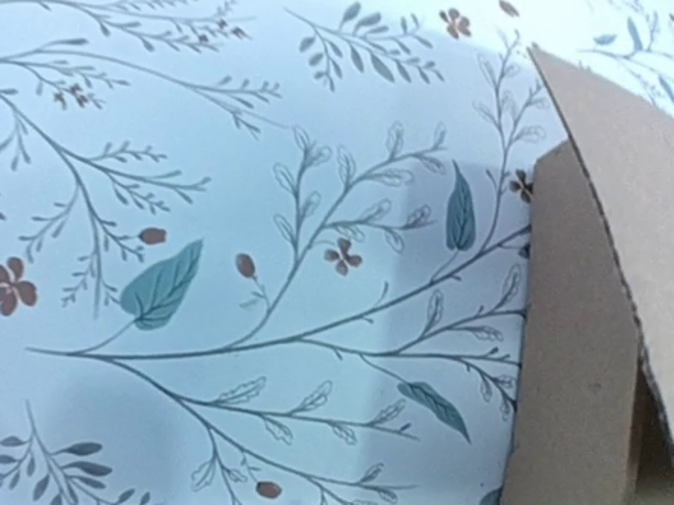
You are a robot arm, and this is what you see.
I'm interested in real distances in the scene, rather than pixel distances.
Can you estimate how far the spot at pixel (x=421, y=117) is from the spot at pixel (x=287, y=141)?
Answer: Roughly 5.6 cm
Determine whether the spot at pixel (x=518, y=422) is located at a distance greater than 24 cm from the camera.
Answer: No
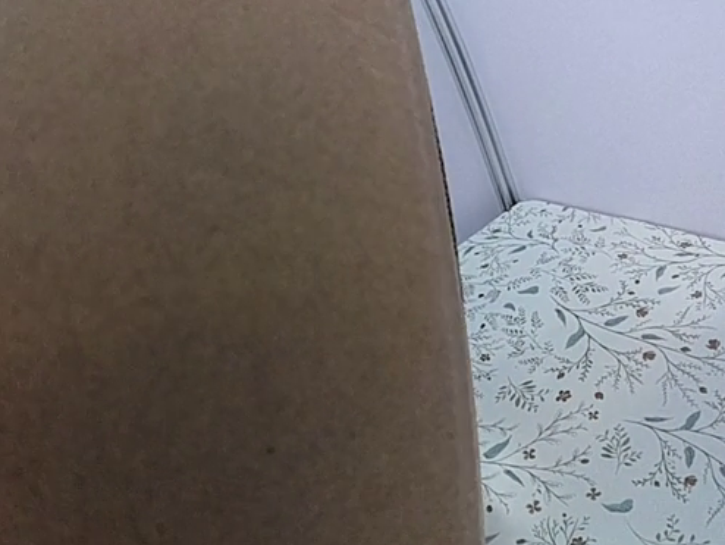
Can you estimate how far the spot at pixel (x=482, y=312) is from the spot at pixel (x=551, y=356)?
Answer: Roughly 14.9 cm
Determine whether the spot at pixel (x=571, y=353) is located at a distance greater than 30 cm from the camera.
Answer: Yes
